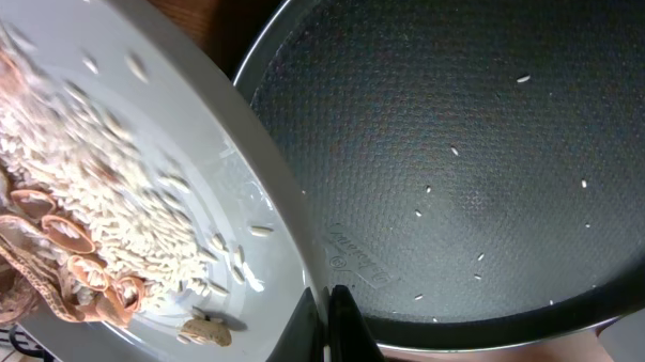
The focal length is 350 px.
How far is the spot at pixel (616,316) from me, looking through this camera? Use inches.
11.3 in
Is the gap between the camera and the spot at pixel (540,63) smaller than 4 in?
No
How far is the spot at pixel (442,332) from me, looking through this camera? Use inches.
13.1 in
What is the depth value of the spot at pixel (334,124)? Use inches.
8.0 in
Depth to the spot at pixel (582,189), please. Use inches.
8.9 in
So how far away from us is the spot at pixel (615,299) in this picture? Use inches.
11.2 in
